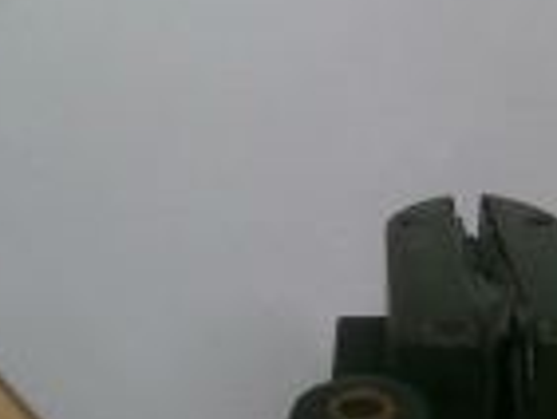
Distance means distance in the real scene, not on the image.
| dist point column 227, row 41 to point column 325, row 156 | 40 mm |
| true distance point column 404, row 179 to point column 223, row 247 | 40 mm |
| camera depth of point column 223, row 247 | 183 mm |
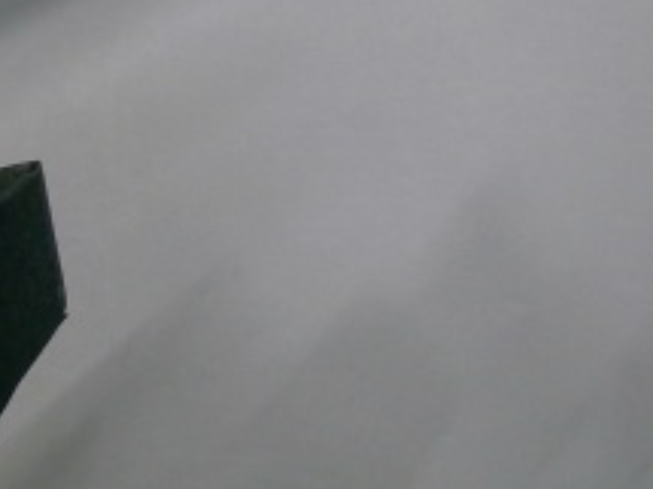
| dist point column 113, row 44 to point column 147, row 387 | 84 mm |
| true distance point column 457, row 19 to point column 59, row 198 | 109 mm |
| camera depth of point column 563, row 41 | 172 mm |
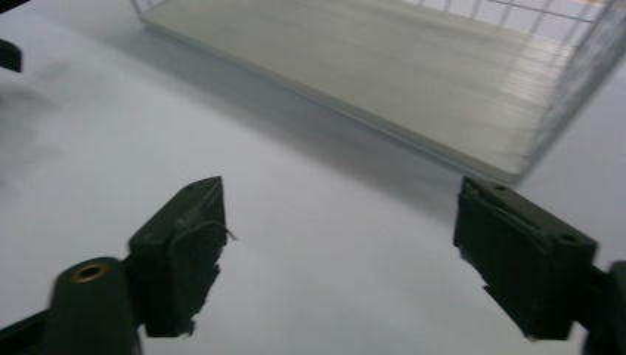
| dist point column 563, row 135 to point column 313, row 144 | 179 mm |
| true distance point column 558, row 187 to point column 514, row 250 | 174 mm |
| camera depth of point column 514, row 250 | 72 mm |
